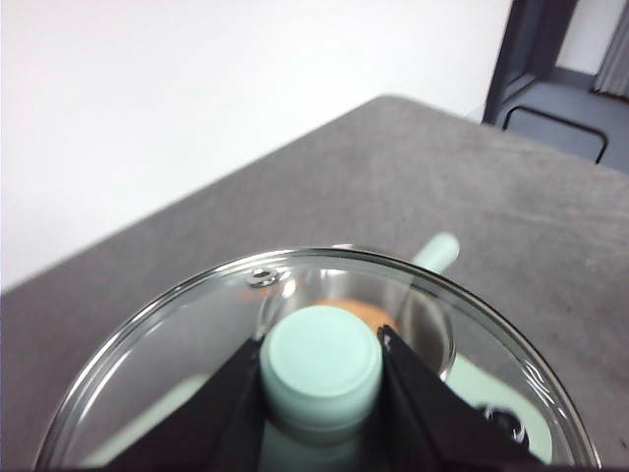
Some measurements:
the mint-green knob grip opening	0.028 metres
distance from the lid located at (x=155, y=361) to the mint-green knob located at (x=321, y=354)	0.081 metres
